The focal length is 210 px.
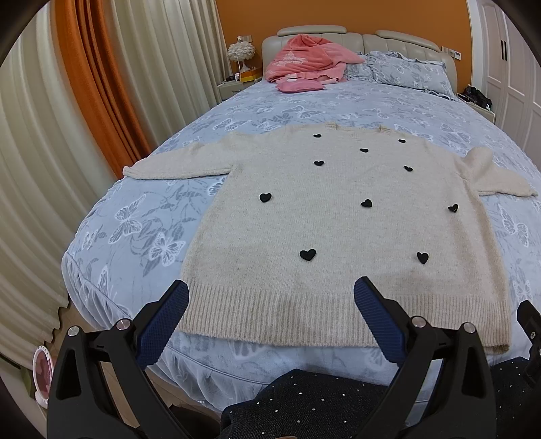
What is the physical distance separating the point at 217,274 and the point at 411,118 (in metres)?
0.801

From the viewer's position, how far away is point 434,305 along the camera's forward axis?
167mm

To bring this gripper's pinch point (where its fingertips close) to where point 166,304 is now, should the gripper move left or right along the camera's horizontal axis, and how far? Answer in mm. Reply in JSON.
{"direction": "left", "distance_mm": 48}

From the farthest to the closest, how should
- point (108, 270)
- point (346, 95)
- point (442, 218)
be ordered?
point (346, 95) > point (108, 270) > point (442, 218)

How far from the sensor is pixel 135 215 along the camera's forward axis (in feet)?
1.253

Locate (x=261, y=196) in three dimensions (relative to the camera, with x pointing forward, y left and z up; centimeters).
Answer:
(33.9, 1.4, 3.8)

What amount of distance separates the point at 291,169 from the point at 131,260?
33.7 cm

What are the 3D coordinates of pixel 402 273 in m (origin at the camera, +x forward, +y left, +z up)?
(0.207, -0.158, -0.063)

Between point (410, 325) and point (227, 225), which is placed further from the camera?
point (227, 225)

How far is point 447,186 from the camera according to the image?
0.950 ft

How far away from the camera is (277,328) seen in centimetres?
19.6

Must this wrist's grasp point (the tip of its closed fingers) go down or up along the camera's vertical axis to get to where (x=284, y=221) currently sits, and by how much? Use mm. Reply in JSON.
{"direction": "up", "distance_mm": 33}

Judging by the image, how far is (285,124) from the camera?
583 millimetres

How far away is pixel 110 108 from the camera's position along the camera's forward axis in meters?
0.806

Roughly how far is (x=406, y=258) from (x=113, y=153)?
54.57 inches

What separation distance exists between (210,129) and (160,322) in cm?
71.0

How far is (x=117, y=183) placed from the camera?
1.881ft

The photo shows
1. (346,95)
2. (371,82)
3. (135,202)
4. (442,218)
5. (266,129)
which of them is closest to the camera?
(442,218)

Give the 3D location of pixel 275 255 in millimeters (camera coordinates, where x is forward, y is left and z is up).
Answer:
(259, -7, -45)

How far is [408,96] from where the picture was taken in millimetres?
815

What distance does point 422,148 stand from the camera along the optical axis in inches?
15.85

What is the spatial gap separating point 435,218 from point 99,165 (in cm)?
141.5

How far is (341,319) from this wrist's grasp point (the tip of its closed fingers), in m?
0.117

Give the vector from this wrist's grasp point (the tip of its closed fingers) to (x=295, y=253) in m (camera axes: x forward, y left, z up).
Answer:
(0.125, -0.032, -0.007)

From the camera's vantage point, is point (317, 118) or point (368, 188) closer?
point (368, 188)

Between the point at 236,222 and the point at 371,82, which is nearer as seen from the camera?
the point at 236,222

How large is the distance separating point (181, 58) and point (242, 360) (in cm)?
196.5
